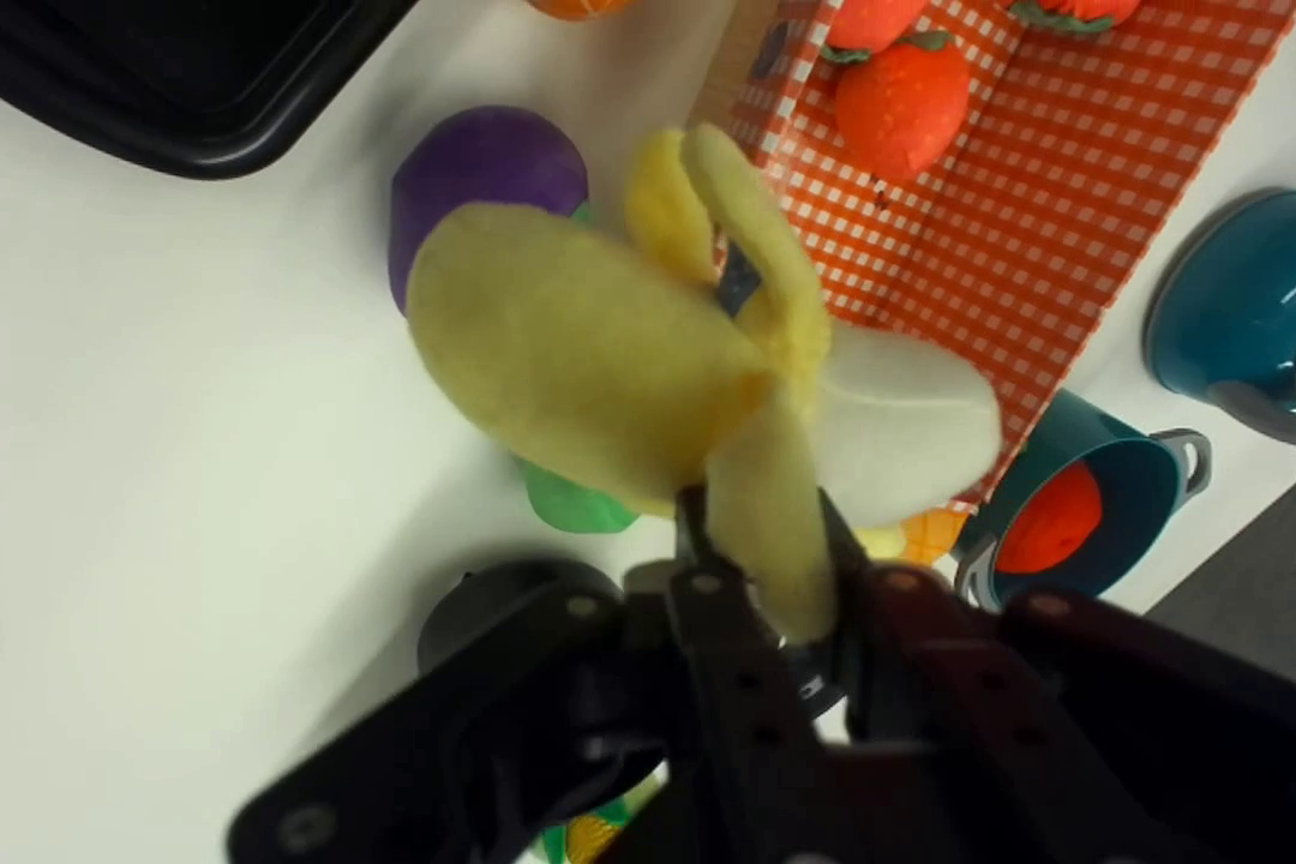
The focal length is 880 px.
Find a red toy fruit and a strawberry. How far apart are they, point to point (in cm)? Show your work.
Red toy fruit: pixel (1051, 529), depth: about 45.0 cm
Strawberry: pixel (903, 94), depth: about 32.0 cm
Difference across the image: about 21.2 cm
Depth difference = 45.0 - 32.0 = 13.0 cm
Straight-line distance = sqrt(difference across the image^2 + depth difference^2) = sqrt(21.2^2 + 13.0^2) = 24.9 cm
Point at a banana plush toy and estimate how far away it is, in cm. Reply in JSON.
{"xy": [652, 397], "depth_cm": 15.8}
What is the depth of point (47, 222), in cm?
30.1
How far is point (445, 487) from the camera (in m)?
0.410
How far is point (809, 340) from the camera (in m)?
0.158
